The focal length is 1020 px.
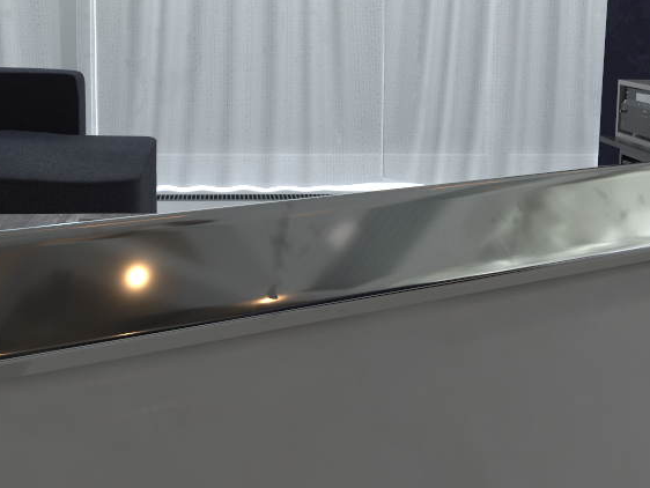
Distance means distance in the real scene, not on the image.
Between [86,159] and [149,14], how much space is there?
1.23 m

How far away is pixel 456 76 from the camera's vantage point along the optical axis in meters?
4.06

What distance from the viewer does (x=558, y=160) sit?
4168mm

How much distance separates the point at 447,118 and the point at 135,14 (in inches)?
50.8

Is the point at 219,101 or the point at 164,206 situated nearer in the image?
the point at 164,206

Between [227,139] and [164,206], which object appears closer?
[164,206]

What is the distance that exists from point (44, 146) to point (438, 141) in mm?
1709

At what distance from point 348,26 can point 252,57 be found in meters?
0.40

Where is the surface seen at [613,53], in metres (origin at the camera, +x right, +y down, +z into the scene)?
(1.16, -0.76, 4.06)

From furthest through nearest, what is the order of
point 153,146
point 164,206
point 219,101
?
point 219,101
point 164,206
point 153,146

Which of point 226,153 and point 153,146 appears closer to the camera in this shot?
point 153,146

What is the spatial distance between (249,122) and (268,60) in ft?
0.87

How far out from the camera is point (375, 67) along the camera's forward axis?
3.98 metres

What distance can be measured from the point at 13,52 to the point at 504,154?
6.47ft

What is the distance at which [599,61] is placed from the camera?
13.5ft

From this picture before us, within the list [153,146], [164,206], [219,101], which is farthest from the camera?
[219,101]

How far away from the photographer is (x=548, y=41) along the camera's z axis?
3.99 metres

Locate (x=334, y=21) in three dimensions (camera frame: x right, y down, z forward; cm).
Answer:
(4, -86, 389)

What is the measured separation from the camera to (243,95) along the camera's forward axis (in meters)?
3.98

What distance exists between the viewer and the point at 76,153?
9.41 ft

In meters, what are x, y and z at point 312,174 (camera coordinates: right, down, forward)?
(-0.05, -0.28, 4.05)

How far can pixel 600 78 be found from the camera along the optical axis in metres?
4.11

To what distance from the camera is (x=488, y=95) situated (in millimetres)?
4076
